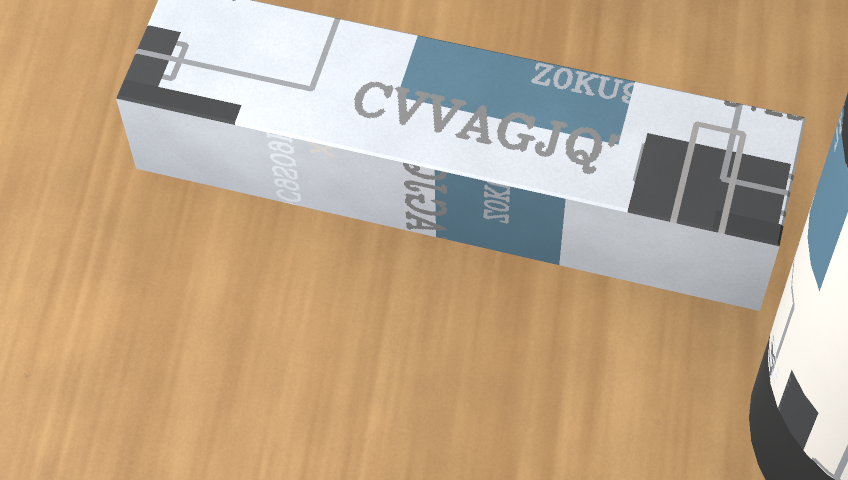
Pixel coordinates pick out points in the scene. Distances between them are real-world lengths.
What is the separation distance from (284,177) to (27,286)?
3.47 inches

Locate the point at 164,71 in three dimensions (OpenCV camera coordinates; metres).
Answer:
(-0.080, -0.052, 0.566)

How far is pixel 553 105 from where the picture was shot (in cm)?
55.7

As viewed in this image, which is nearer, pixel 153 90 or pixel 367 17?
pixel 153 90

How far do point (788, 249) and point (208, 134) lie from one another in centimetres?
18.6

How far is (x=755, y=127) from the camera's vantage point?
55.1 cm

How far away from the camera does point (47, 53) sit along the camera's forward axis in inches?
24.47

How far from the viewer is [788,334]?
1.587 feet

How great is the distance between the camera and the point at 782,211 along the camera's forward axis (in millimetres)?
537

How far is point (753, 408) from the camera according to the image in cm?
54.1

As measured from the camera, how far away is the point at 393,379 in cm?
55.8

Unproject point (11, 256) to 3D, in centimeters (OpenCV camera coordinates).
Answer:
(-13.1, 0.5, 58.2)

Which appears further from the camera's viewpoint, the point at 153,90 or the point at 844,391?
the point at 153,90

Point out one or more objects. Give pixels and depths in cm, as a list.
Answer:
- box (465, 144): 55.0 cm

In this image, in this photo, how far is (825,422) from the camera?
0.479 metres

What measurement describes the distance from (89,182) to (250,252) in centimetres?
6.0

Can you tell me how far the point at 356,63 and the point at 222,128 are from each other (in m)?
0.046

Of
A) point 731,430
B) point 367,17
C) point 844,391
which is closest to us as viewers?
point 844,391
